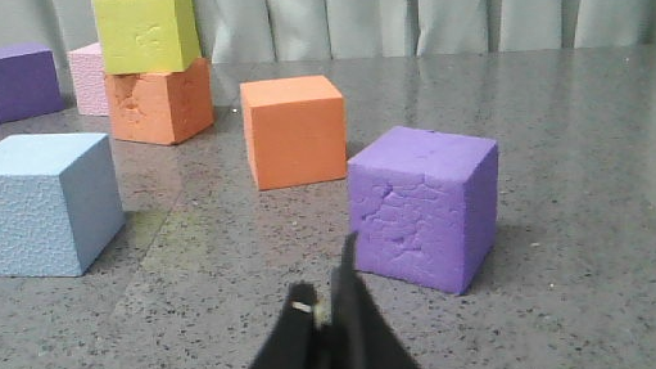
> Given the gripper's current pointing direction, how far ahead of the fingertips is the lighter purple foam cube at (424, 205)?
16.5 centimetres.
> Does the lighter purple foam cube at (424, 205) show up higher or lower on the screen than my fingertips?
Higher.
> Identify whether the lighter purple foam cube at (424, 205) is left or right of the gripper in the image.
Right.
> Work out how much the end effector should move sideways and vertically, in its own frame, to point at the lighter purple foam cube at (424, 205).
Right: 4.5 centimetres; down: 5.1 centimetres.
